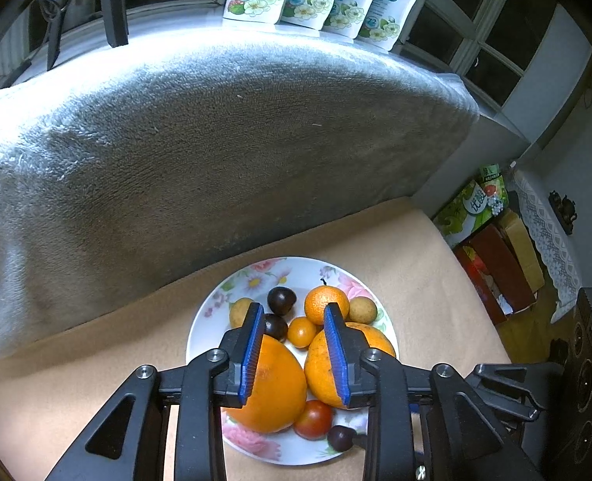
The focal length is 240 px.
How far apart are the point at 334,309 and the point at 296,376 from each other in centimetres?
5.2

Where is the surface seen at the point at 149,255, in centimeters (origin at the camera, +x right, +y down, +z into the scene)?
(-8.6, 0.8, 12.1)

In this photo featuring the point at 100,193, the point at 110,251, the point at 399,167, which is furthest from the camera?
the point at 399,167

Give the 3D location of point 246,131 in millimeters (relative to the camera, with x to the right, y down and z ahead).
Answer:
(-22, -50, 99)

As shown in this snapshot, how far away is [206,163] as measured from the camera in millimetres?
101

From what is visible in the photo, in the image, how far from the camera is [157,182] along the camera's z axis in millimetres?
91

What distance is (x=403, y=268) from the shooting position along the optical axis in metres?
0.261

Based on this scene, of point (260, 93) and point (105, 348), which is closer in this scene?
point (260, 93)

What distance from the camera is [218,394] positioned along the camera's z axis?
2.43 inches

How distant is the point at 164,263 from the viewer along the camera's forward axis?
13.9 cm

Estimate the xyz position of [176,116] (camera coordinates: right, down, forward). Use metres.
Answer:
(-0.045, -0.047, 0.074)

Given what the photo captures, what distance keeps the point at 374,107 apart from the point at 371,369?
0.458 feet

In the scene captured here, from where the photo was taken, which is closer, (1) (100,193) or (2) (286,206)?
(1) (100,193)

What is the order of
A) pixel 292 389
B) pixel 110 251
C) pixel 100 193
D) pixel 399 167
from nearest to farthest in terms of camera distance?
pixel 100 193 → pixel 110 251 → pixel 292 389 → pixel 399 167

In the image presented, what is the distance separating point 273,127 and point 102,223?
0.092 meters

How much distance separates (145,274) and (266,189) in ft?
0.321

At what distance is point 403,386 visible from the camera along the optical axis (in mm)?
59

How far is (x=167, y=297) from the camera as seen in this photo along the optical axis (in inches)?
6.76

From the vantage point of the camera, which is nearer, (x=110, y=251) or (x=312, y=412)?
(x=110, y=251)

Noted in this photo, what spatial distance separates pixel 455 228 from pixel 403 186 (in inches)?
15.97

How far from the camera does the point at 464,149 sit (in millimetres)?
338

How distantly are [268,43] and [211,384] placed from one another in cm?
13.3

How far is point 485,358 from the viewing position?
21.6 cm
